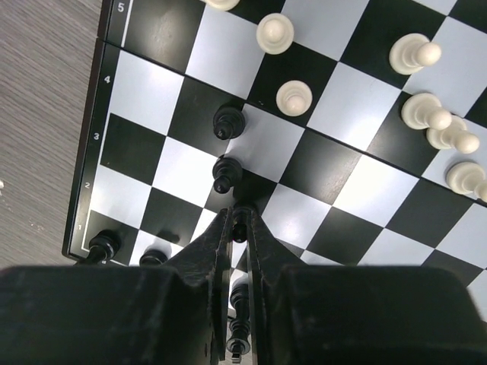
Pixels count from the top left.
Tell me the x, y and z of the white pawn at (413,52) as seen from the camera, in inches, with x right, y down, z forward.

(2.5, -1.9, 4.4)

